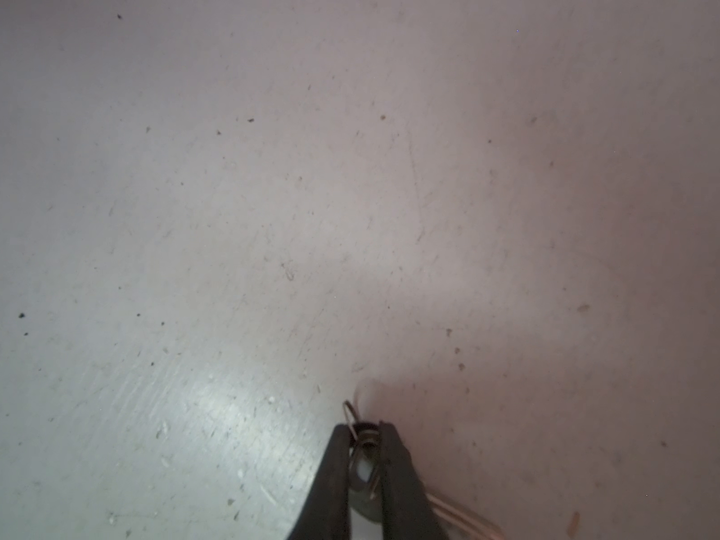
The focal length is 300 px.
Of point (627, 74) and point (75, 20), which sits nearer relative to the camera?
point (627, 74)

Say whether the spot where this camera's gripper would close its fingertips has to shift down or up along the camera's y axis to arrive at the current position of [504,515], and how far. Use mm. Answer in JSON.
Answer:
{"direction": "down", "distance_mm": 23}

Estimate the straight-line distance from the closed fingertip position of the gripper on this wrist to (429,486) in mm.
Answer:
31

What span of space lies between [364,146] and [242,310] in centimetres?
7.7

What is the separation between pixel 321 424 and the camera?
11.0cm

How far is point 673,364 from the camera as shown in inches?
3.67

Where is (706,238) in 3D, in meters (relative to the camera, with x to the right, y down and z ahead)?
(0.109, -0.009, 0.095)

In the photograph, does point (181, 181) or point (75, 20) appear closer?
point (181, 181)

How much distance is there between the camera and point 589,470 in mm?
94

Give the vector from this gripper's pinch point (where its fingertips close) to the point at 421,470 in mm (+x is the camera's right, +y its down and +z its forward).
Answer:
(22, 13, 8)

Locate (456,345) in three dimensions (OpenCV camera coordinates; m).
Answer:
(0.033, 0.025, 0.105)

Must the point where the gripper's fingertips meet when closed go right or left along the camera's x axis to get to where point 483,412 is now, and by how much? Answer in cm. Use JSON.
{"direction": "right", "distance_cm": 4.2}

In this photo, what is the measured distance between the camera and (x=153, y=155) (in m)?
0.134

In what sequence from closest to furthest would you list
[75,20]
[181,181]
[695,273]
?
1. [695,273]
2. [181,181]
3. [75,20]

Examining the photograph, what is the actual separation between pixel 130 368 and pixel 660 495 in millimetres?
190

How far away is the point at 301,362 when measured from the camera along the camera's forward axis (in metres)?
0.113

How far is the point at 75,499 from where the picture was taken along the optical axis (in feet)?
0.405

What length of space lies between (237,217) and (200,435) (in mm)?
81

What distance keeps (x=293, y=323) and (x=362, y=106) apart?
84 millimetres

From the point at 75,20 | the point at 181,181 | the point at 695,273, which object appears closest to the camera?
the point at 695,273

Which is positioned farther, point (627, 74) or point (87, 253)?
point (87, 253)

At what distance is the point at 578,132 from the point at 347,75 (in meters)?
0.088

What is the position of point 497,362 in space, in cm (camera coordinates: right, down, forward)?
(4.6, 2.9, 10.2)

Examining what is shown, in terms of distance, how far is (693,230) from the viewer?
9.6 centimetres

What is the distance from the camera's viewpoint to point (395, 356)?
4.24 inches

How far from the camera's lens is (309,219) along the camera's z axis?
11.9 centimetres

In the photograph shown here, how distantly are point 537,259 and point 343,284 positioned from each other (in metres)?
0.068
